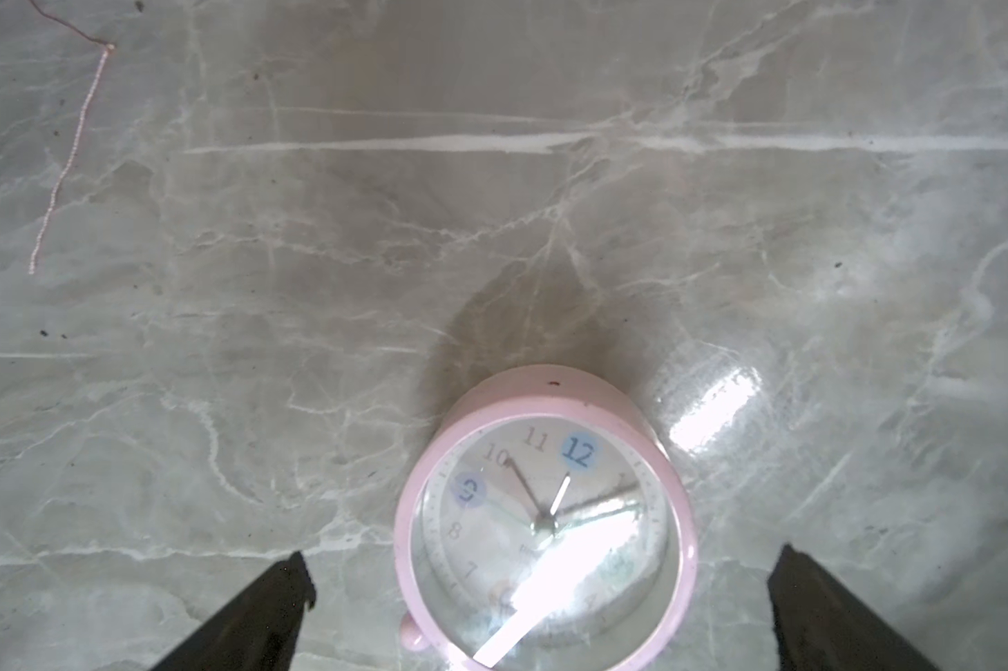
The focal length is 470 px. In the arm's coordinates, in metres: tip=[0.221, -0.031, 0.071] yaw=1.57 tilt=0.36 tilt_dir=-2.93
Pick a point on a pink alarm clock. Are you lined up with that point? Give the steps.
Pink alarm clock: at (542, 528)
Where the gripper would land: (542, 485)
Offset right in the picture ≈ 0.000 m
Offset up in the picture ≈ -0.013 m
Picture right, in the arm's axes = (cos(yaw), sin(yaw)) = (cos(1.57), sin(1.57)) = (0.001, 1.000)
Picture up, in the arm's axes = (-sin(yaw), cos(yaw)) = (-1.000, 0.001)
Move = offset right * picture right + offset up * picture up = 0.000 * (0.001, 1.000) + (-0.013) * (-1.000, 0.001) = (0.013, 0.000) m
Goal = tip + move = (0.221, -0.031) + (0.013, 0.000) = (0.234, -0.031) m
Length of the move = sqrt(0.013^2 + 0.000^2) = 0.013 m
Lined up (within 0.02 m)? 0.013 < 0.02, so yes
